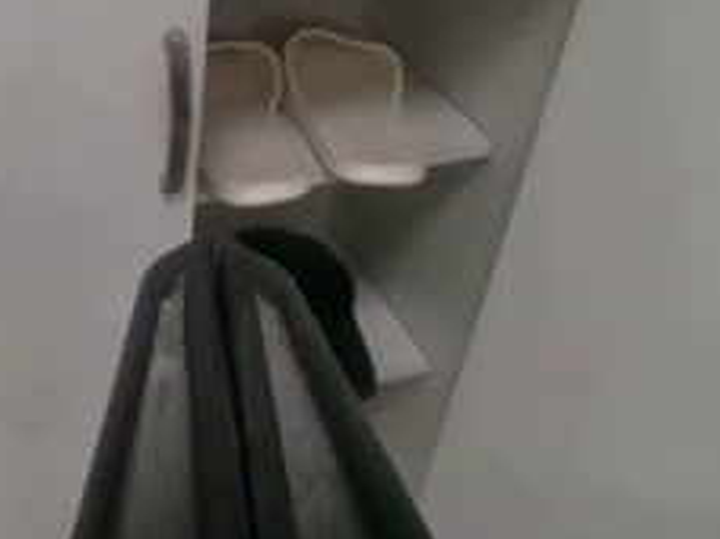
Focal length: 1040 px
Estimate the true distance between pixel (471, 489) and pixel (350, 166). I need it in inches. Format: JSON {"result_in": 11.5}
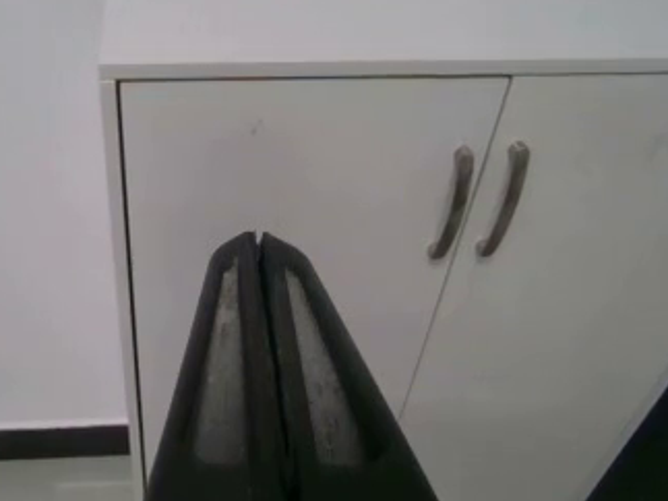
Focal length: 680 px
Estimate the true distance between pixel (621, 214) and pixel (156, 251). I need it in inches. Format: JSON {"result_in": 12.8}
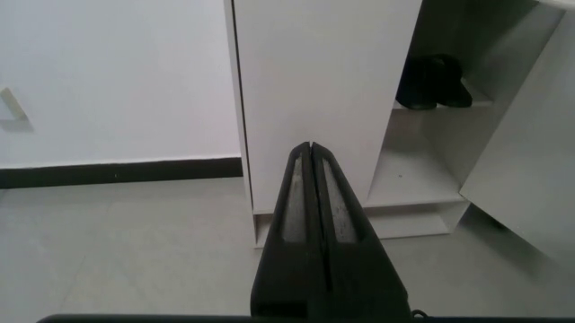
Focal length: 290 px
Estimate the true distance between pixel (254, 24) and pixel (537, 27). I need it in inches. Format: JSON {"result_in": 17.5}
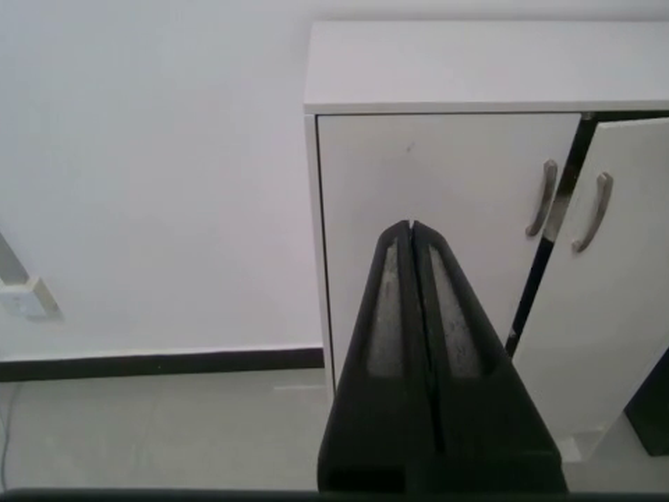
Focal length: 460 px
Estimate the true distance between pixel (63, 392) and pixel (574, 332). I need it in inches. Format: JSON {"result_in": 39.7}
